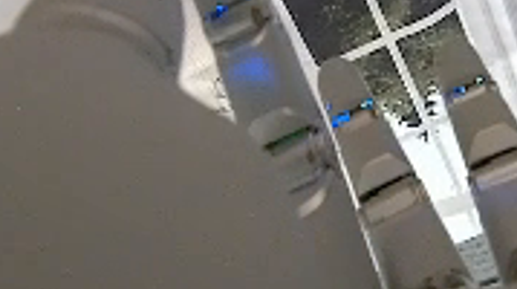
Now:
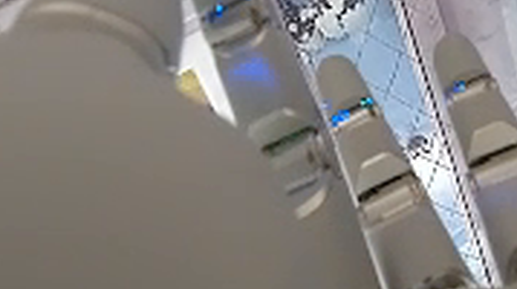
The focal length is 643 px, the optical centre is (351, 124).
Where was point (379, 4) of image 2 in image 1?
out of view
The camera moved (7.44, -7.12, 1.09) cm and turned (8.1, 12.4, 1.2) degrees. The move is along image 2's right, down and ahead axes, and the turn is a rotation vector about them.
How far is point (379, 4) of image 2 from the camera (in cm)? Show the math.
Same point in image 1: out of view, so can't triangulate
Depth ≈ 70.2 cm
